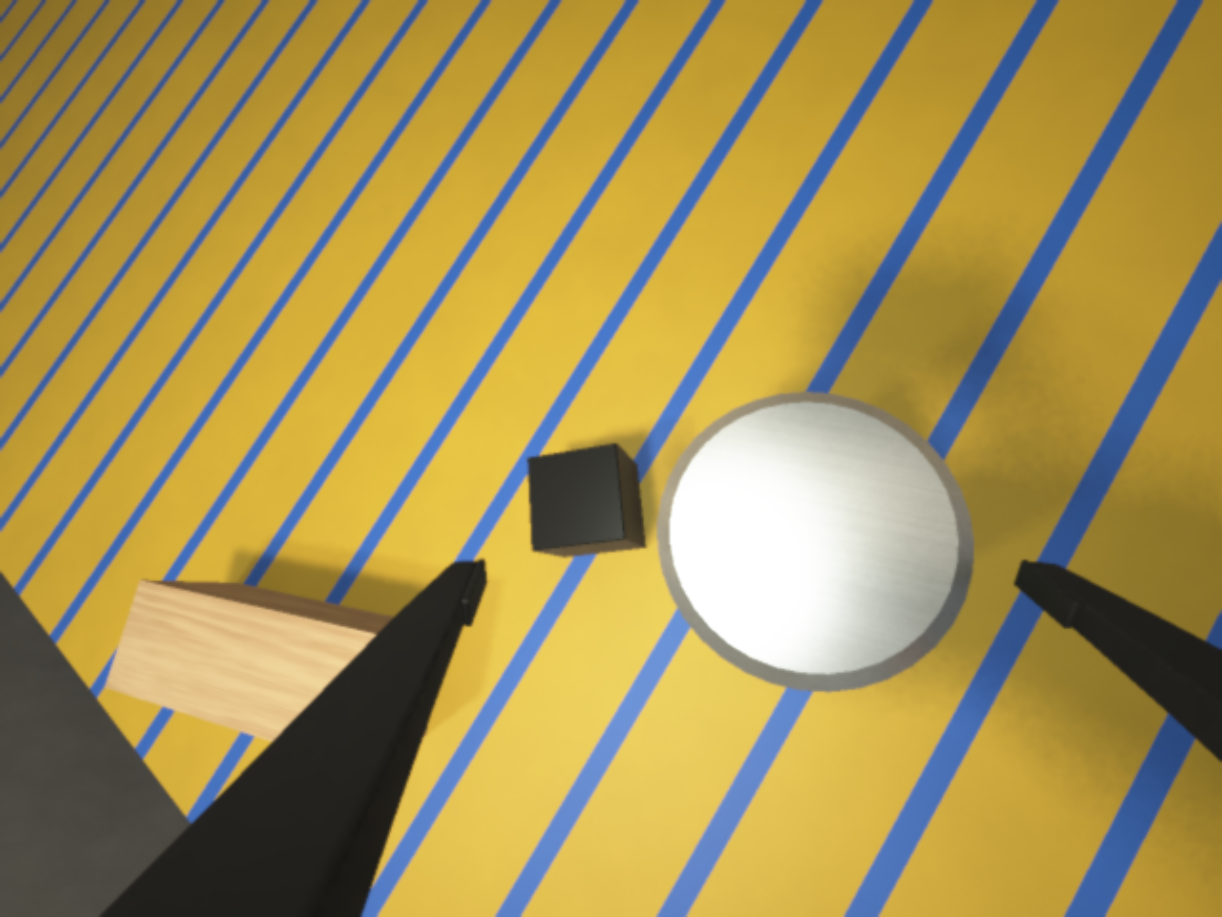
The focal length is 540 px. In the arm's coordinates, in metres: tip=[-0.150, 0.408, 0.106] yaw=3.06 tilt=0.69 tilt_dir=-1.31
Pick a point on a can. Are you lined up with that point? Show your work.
Can: at (816, 541)
Where the gripper would land if lowered vertically: (752, 572)
Offset right in the picture: about 0.014 m
Offset up in the picture: about 0.006 m
Picture right, in the arm's axes = (cos(yaw), sin(yaw)) = (cos(3.06), sin(3.06)) = (-0.997, 0.082)
Picture up, in the arm's axes = (-sin(yaw), cos(yaw)) = (-0.082, -0.997)
Move = offset right * picture right + offset up * picture up = 0.014 * (-0.997, 0.082) + 0.006 * (-0.082, -0.997) = (-0.014, -0.005) m
Target = tip + move = (-0.150, 0.408) + (-0.014, -0.005) = (-0.164, 0.403) m
Distance to move = sqrt((-0.014)^2 + (-0.005)^2) = 0.015 m
Lined up (within 0.02 m)? 0.015 < 0.02, so yes
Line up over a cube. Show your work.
Cube: at (585, 501)
Where the gripper would land if lowered vertically: (752, 572)
Offset right in the picture: about -0.066 m
Offset up in the picture: about 0.032 m
Picture right, in the arm's axes = (cos(yaw), sin(yaw)) = (cos(3.06), sin(3.06)) = (-0.997, 0.082)
Picture up, in the arm's axes = (-sin(yaw), cos(yaw)) = (-0.082, -0.997)
Move = offset right * picture right + offset up * picture up = -0.066 * (-0.997, 0.082) + 0.032 * (-0.082, -0.997) = (0.063, -0.037) m
Target = tip + move = (-0.150, 0.408) + (0.063, -0.037) = (-0.087, 0.371) m
Distance to move = sqrt(0.063^2 + (-0.037)^2) = 0.073 m
Already lined up (within 0.02 m)? 0.073 >= 0.02, so no
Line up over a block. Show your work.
Block: at (235, 652)
Where the gripper would land if lowered vertically: (752, 572)
Offset right in the picture: about -0.221 m
Offset up in the picture: about -0.029 m
Picture right, in the arm's axes = (cos(yaw), sin(yaw)) = (cos(3.06), sin(3.06)) = (-0.997, 0.082)
Picture up, in the arm's axes = (-sin(yaw), cos(yaw)) = (-0.082, -0.997)
Move = offset right * picture right + offset up * picture up = -0.221 * (-0.997, 0.082) + (-0.029) * (-0.082, -0.997) = (0.223, 0.011) m
Target = tip + move = (-0.150, 0.408) + (0.223, 0.011) = (0.073, 0.419) m
Distance to move = sqrt(0.223^2 + 0.011^2) = 0.223 m
Already lined up (within 0.02 m)? 0.223 >= 0.02, so no
